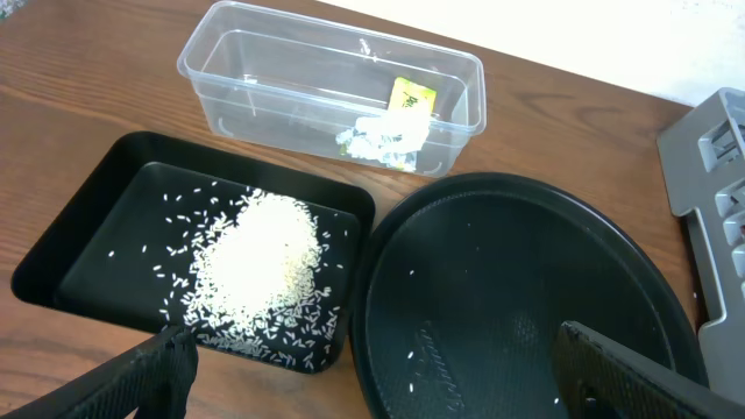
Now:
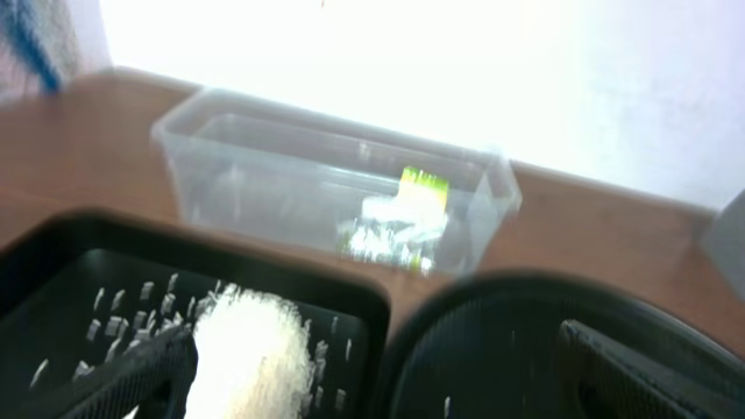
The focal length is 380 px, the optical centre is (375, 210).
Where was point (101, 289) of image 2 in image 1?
[165, 194]
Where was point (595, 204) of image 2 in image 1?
[577, 101]
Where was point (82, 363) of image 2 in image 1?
[168, 248]
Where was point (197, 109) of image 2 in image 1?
[207, 32]
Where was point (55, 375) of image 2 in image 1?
[154, 255]
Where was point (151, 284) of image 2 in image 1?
[199, 190]
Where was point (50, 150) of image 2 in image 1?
[81, 61]
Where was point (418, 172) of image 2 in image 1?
[408, 83]
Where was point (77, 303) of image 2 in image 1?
[151, 205]
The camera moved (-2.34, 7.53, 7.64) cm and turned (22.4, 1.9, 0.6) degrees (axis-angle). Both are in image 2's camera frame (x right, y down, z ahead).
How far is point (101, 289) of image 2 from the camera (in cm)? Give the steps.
Match in image 1: (165, 194)
Lens distortion: small
Corrected for the turn = (165, 194) rotated by (-22.4, -1.9, -0.6) degrees = (134, 352)
Disparity in y = 352 − 289 = 63 px
Pixels from centre = 352 − 210 = 142 px
Depth = (focal length × move down − pixels from centre × move ahead) ÷ disparity = (380 × 7.53 − 142 × 7.64) ÷ 63 = (2861.4 − 1084.88) ÷ 63 = 1776.52 ÷ 63 = 28.2 cm
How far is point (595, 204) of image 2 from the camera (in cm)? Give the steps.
Match in image 1: (577, 101)
Lens distortion: small
Corrected for the turn = (577, 101) rotated by (-22.4, -1.9, -0.6) degrees = (554, 251)
Disparity in y = 251 − 204 = 47 px
Pixels from centre = 251 − 210 = 41 px
Depth = (focal length × move down − pixels from centre × move ahead) ÷ disparity = (380 × 7.53 − 41 × 7.64) ÷ 47 = (2861.4 − 313.24) ÷ 47 = 2548.16 ÷ 47 = 54.2 cm
